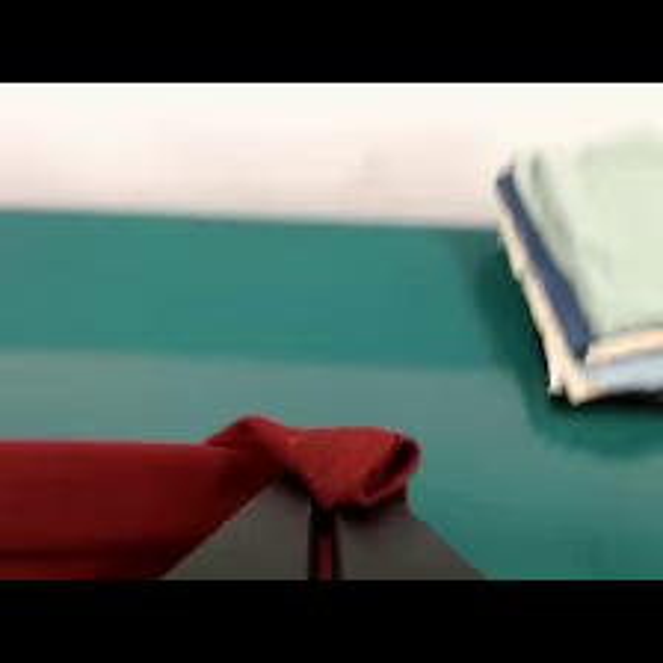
Pixel (297, 531) is at a depth of 12.9 cm.
From the viewpoint of this photo, pixel (294, 537) is 12.6 cm away.
Pixel (404, 543) sits 12.4 cm from the camera.
